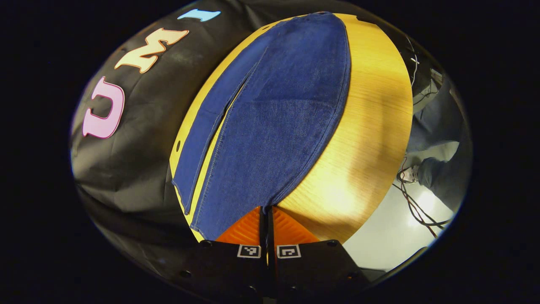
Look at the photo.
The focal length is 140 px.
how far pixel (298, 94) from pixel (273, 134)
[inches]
2.7 inches.
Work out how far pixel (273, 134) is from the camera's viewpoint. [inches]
6.6 inches.
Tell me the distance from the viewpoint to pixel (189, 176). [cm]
31.9 centimeters.
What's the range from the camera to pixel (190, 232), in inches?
22.4 inches.
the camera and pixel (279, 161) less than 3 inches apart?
Nope.
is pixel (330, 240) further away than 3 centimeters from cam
Yep.
